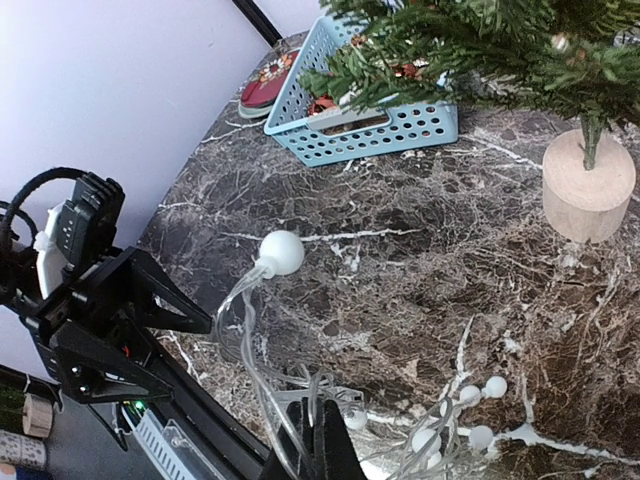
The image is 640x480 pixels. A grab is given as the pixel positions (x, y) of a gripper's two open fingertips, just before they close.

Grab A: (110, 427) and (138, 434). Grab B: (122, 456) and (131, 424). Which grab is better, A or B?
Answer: B

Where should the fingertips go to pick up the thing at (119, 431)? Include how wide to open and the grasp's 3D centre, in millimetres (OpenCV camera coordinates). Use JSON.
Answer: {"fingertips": [[120, 450], [126, 424]], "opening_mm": 40, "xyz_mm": [-255, 268, 365]}

